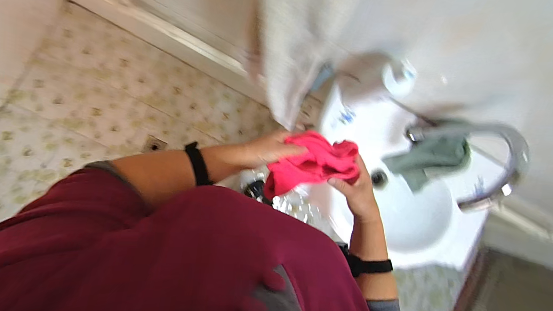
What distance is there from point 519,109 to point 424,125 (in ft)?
0.78

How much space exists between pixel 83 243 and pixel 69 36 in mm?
1592

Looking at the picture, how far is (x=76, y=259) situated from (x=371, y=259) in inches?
16.37

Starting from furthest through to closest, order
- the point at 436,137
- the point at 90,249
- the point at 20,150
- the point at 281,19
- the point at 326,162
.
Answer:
1. the point at 20,150
2. the point at 436,137
3. the point at 326,162
4. the point at 281,19
5. the point at 90,249

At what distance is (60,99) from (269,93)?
4.441 ft

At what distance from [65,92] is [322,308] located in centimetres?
154.5

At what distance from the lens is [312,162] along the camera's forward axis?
457 millimetres

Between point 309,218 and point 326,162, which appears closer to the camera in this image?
point 326,162

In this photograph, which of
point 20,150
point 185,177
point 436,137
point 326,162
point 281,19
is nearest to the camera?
point 281,19

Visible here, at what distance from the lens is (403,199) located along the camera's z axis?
789 mm

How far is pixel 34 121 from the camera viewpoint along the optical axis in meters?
1.16

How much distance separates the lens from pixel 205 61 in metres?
1.31

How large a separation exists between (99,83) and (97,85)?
0.01 meters

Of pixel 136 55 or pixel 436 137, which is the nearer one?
pixel 436 137

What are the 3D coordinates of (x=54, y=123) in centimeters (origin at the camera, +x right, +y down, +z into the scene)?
(-112.6, -16.1, 118.4)

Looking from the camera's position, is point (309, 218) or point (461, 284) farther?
point (461, 284)

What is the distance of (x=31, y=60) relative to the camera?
46.50 inches

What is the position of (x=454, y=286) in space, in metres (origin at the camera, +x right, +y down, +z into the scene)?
(1.149, 0.843, 1.510)

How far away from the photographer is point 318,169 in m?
0.45

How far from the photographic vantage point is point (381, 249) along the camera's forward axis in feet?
1.40

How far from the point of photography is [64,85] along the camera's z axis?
118.2cm

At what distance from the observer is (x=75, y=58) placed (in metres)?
1.19

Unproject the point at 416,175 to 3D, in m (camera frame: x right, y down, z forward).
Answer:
(0.415, 0.059, 0.696)
